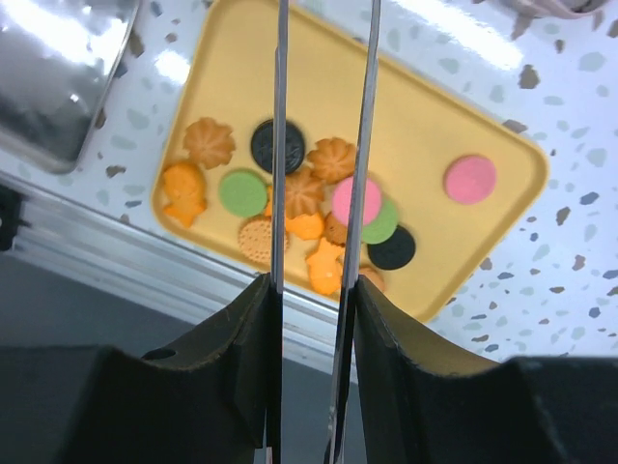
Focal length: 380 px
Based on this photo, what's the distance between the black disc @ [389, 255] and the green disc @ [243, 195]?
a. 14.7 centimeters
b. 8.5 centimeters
a. 14.7 centimeters
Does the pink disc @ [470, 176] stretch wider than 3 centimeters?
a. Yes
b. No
a. Yes
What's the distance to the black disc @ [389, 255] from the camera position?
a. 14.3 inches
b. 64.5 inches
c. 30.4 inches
a. 14.3 inches
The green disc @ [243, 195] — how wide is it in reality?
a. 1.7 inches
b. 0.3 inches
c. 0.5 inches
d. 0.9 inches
a. 1.7 inches
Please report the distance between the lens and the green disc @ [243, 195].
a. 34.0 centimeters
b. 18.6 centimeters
a. 34.0 centimeters
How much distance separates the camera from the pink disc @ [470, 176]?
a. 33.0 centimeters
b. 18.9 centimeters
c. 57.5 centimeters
a. 33.0 centimeters
